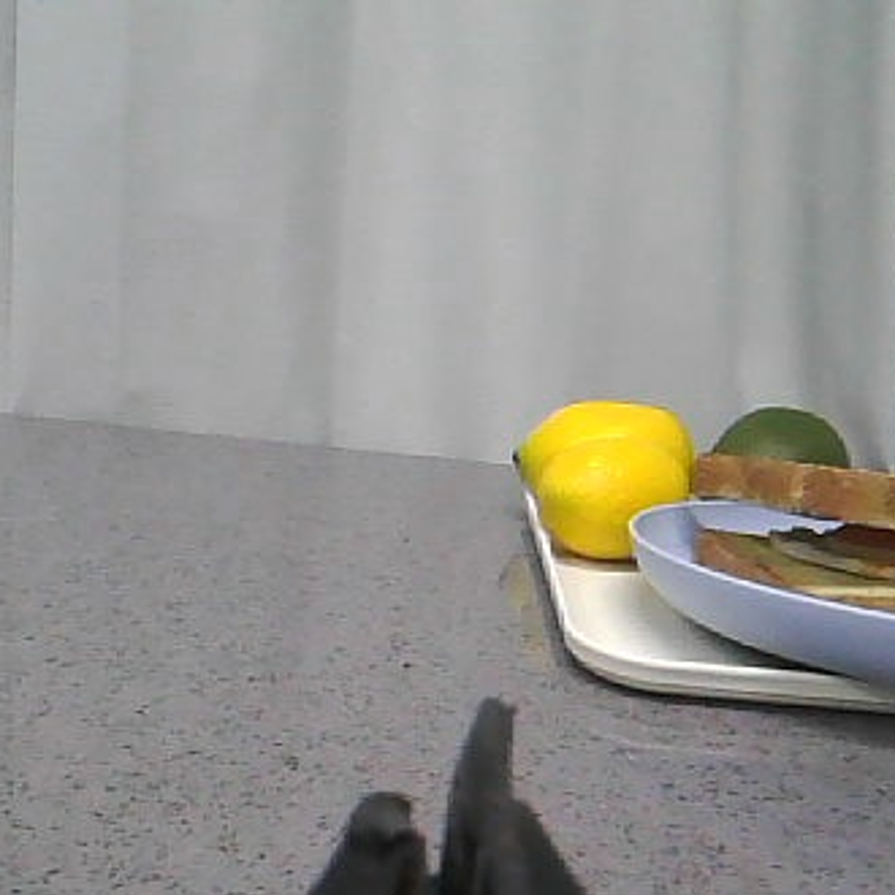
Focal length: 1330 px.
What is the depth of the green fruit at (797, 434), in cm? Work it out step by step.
Physical size: about 5.3 cm
Edges: (730, 427), (840, 440)
Size in the image = sqrt((840 - 730)^2 + (440 - 427)^2) = 111 px
Distance = focal length * physical size / size in the image = 1330 * 5.3 / 111 = 63.5 cm
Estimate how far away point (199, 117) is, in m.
0.720
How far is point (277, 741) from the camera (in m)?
0.394
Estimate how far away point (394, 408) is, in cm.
78.0
